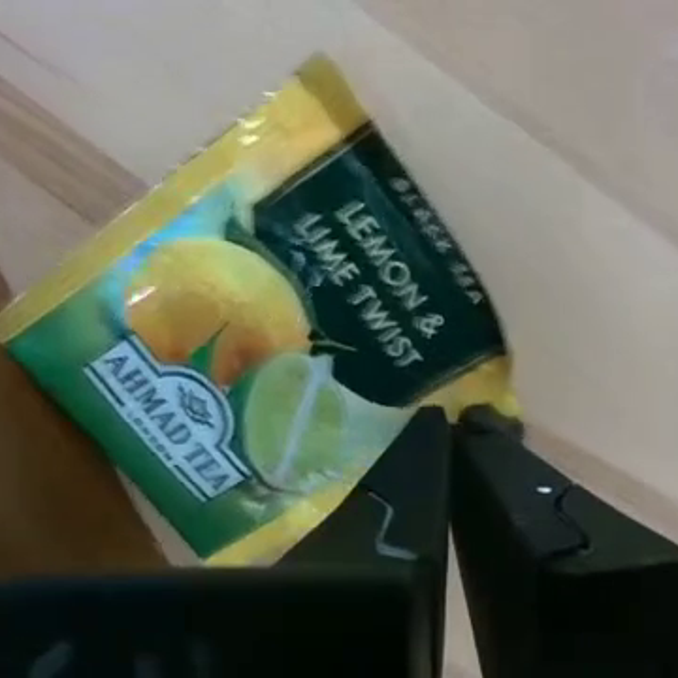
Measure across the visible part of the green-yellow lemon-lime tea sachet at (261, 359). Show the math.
Real size ≈ 7.4 cm
Opposite edges: (124, 473), (437, 216)
Apparent size = √((437 - 124)² + (473 - 216)²) = 405 px
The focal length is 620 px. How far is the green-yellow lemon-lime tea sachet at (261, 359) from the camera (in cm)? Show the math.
Distance = focal length × real size / apparent size = 620 × 7.4 / 405 = 11.3 cm
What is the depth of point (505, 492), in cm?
7.4
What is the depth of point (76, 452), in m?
0.115
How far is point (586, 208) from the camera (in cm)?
10.1
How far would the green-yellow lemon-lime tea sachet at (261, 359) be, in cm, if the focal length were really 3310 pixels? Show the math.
Distance = focal length × real size / apparent size = 3310 × 7.4 / 405 = 60.5 cm
